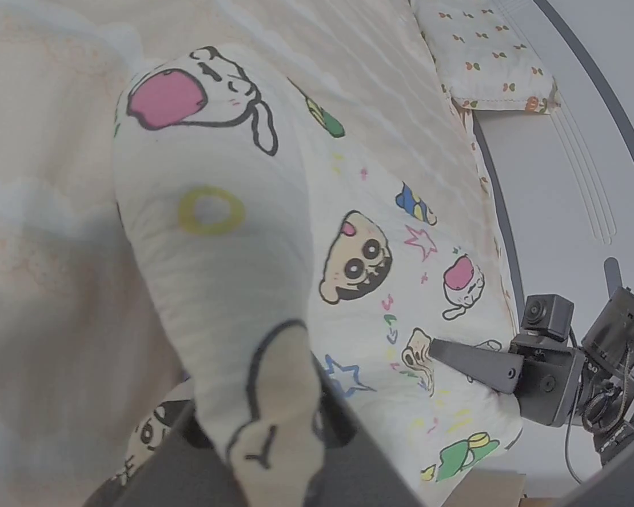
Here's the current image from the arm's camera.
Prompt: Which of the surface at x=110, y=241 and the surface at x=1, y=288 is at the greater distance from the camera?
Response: The surface at x=110, y=241.

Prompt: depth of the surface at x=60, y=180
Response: 73 mm.

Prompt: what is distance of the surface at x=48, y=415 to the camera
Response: 66 mm.

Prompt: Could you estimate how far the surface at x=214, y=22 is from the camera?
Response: 128 mm.

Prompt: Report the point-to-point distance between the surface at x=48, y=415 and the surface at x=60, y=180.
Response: 77 mm.

